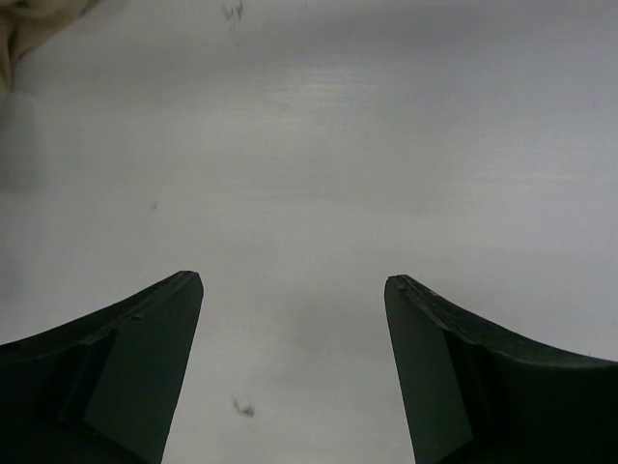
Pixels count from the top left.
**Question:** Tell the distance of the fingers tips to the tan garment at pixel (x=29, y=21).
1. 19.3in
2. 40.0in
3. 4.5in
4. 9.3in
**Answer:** 4. 9.3in

